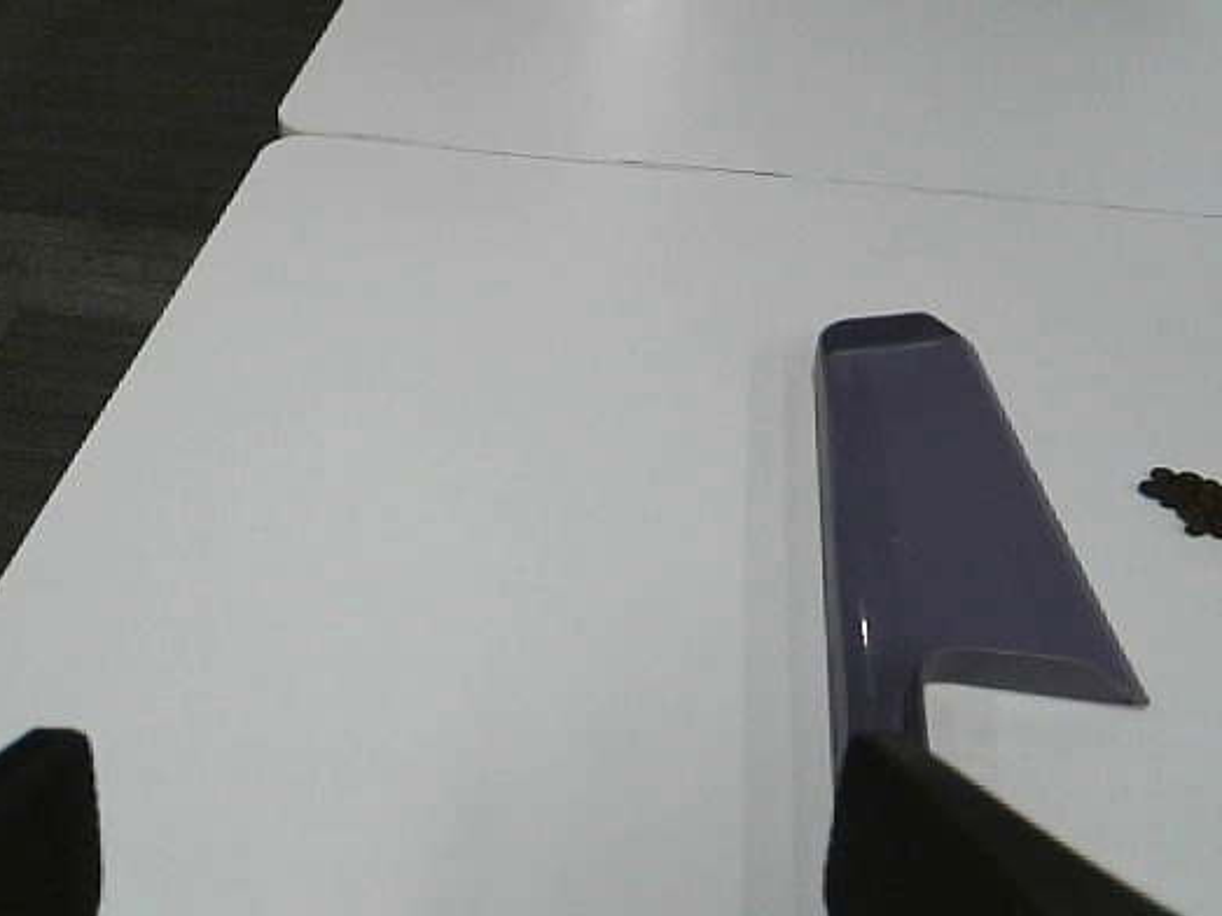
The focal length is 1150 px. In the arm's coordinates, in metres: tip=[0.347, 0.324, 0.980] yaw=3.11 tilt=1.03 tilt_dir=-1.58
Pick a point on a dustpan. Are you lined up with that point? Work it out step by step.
Dustpan: pixel (954, 526)
Spot straight below the gripper: below the image
Gap right in the image ≈ 0.196 m
Gap up in the image ≈ 0.237 m
Image right, in the arm's axes = (cos(yaw), sin(yaw)) = (cos(3.11), sin(3.11)) = (-1.000, 0.032)
Image up, in the arm's axes = (-sin(yaw), cos(yaw)) = (-0.032, -1.000)
Move = gap right × image right + gap up × image up = 0.196 × (-1.000, 0.032) + 0.237 × (-0.032, -1.000) = (-0.204, -0.231) m
Goal = tip + move = (0.347, 0.324) + (-0.204, -0.231) = (0.143, 0.093) m
Length of the move = √((-0.204)² + (-0.231)²) = 0.308 m
Lined up (within 0.02 m)? 0.308 ≥ 0.02, so no
